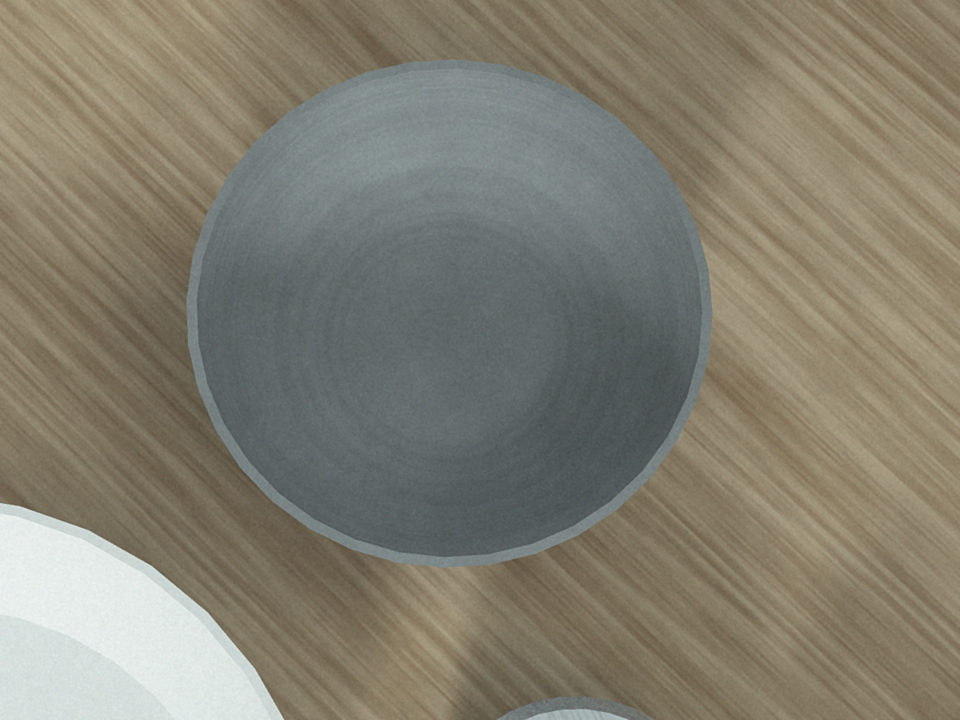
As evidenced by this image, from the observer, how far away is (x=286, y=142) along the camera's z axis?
0.71m

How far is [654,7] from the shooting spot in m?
0.76

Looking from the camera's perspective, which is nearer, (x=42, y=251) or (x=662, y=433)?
(x=662, y=433)

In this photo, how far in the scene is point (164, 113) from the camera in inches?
29.52

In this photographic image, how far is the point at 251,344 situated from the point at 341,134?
0.228ft

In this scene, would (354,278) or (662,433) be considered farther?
(354,278)

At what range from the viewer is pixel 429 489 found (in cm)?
71.2

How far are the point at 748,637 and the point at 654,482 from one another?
5.5 centimetres

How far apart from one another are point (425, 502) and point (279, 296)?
0.08 metres

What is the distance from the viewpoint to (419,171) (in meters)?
0.73

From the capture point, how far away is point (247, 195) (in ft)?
2.31

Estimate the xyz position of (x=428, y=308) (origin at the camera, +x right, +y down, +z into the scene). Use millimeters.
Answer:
(-16, -16, 732)

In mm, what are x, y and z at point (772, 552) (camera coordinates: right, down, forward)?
(89, 59, 719)

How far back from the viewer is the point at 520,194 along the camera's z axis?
73.3 centimetres

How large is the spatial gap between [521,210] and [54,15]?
16.4 cm

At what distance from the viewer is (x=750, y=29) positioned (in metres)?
0.76

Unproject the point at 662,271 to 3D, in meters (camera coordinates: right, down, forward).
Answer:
(0.055, -0.027, 0.709)

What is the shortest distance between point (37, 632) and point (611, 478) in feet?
0.58

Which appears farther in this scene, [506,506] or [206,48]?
[206,48]

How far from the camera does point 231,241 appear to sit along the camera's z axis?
704 millimetres

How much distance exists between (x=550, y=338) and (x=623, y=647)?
0.320 ft
